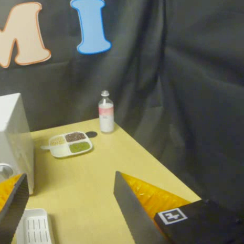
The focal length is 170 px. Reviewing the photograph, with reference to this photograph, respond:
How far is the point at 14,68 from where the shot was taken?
53.3cm

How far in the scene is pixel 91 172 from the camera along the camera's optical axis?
0.475 meters

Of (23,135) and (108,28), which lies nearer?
(23,135)

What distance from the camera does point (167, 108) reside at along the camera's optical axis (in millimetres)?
890

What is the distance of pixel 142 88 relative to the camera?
2.809 ft

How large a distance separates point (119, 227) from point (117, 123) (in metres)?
0.631

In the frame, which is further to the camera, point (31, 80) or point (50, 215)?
point (31, 80)

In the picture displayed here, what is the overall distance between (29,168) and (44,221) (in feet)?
0.581

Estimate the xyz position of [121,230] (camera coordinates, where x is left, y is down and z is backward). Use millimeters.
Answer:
(-24, 263, -294)

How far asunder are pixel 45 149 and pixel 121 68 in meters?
0.508

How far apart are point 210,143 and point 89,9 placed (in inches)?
32.72

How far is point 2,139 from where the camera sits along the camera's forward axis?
0.257 m

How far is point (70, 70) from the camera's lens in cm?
65.3

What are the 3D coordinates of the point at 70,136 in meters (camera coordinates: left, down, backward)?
(0.206, 0.069, -0.654)

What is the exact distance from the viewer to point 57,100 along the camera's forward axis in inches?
27.12

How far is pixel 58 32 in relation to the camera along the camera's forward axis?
54.7 cm

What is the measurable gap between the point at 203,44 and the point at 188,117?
0.383 metres

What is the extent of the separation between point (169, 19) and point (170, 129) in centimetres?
64.2

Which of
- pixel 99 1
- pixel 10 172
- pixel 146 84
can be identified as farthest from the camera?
pixel 146 84

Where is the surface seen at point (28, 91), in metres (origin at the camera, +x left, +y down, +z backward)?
(0.383, -0.140, -0.608)

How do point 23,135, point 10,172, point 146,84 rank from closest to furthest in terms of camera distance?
1. point 10,172
2. point 23,135
3. point 146,84

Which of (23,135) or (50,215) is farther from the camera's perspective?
(23,135)

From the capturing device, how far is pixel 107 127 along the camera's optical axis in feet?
2.208
